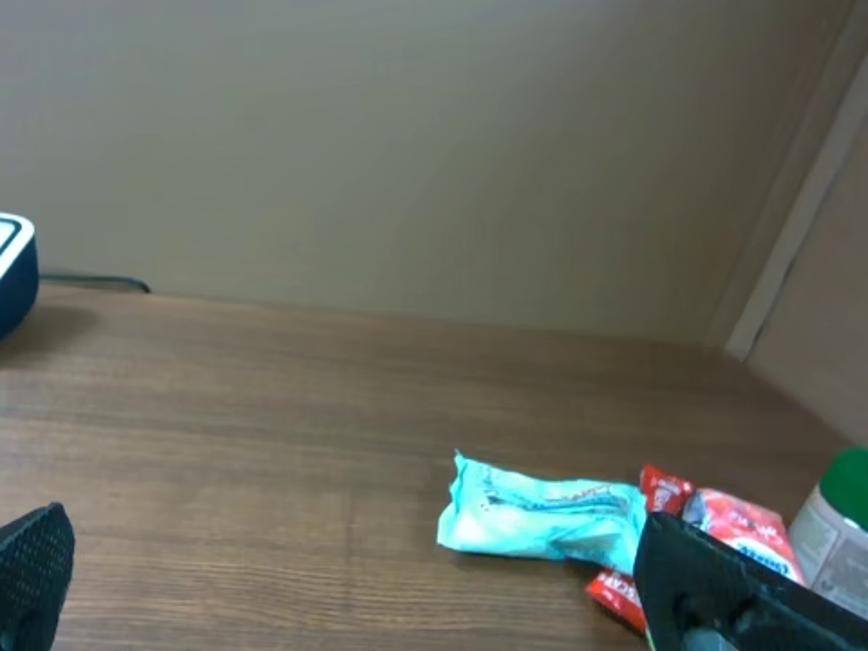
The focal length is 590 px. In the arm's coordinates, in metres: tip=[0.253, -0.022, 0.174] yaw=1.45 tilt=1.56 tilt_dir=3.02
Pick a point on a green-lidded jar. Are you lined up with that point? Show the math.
Green-lidded jar: at (867, 530)
Where the gripper would land if lowered vertically: below the picture
Gap right in the picture ≈ 0.308 m
Gap up in the picture ≈ 0.179 m
Picture right, in the arm's axes = (cos(yaw), sin(yaw)) = (cos(1.45), sin(1.45)) = (0.121, 0.993)
Picture up, in the arm's axes = (-sin(yaw), cos(yaw)) = (-0.993, 0.121)
Move = gap right * picture right + gap up * picture up = 0.308 * (0.121, 0.993) + 0.179 * (-0.993, 0.121) = (-0.140, 0.328) m
Goal = tip + move = (0.253, -0.022) + (-0.140, 0.328) = (0.113, 0.306) m
Distance to move = sqrt((-0.140)^2 + 0.328^2) = 0.357 m
Lined up (within 0.02 m)? 0.357 >= 0.02, so no
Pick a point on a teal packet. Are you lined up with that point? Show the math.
Teal packet: at (550, 512)
Where the gripper would land if lowered vertically: below the picture
Gap right in the picture ≈ 0.136 m
Gap up in the picture ≈ 0.195 m
Picture right, in the arm's axes = (cos(yaw), sin(yaw)) = (cos(1.45), sin(1.45)) = (0.121, 0.993)
Picture up, in the arm's axes = (-sin(yaw), cos(yaw)) = (-0.993, 0.121)
Move = gap right * picture right + gap up * picture up = 0.136 * (0.121, 0.993) + 0.195 * (-0.993, 0.121) = (-0.177, 0.159) m
Goal = tip + move = (0.253, -0.022) + (-0.177, 0.159) = (0.076, 0.137) m
Distance to move = sqrt((-0.177)^2 + 0.159^2) = 0.238 m
Lined up (within 0.02 m)? 0.238 >= 0.02, so no
